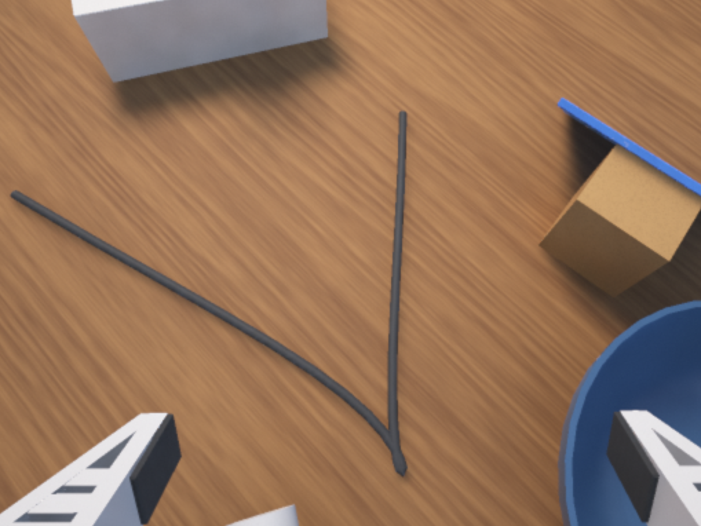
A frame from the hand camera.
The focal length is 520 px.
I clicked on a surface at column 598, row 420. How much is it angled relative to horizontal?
~41°
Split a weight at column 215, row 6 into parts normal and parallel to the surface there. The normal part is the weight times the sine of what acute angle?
~0°
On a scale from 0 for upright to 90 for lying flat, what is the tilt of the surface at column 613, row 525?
~77°
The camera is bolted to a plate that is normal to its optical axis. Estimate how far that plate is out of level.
~22°
